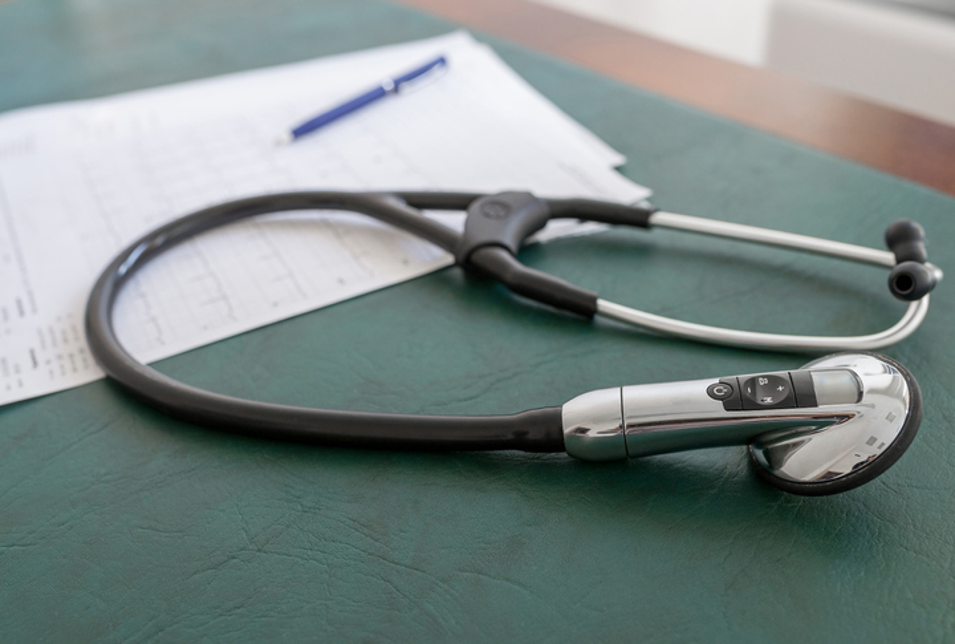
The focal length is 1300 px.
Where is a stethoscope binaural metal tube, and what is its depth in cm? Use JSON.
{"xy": [772, 339], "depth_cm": 52.3}
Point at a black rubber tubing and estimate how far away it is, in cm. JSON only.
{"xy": [297, 416], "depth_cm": 49.8}
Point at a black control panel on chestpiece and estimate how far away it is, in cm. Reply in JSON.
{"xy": [765, 391], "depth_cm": 46.1}
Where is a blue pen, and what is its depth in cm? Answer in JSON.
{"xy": [361, 100], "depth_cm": 74.6}
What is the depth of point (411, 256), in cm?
60.9
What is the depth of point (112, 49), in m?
0.863
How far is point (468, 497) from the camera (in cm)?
47.8
